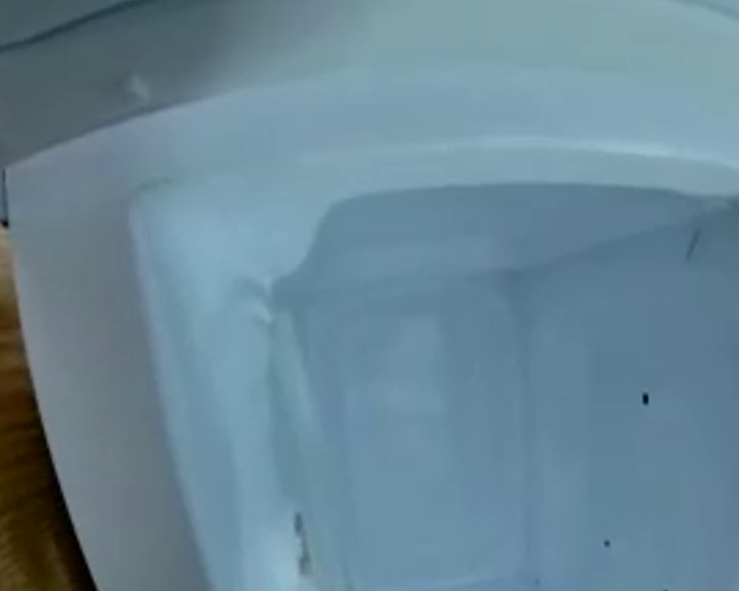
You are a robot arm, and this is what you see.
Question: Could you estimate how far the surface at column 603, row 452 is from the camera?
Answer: 23.1 centimetres.

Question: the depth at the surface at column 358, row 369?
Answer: 31.3 centimetres.

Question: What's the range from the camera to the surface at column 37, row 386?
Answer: 6.4 centimetres.

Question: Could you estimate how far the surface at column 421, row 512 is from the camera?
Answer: 30.4 centimetres.

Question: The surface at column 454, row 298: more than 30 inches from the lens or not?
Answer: No.

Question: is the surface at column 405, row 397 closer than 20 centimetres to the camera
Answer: No.

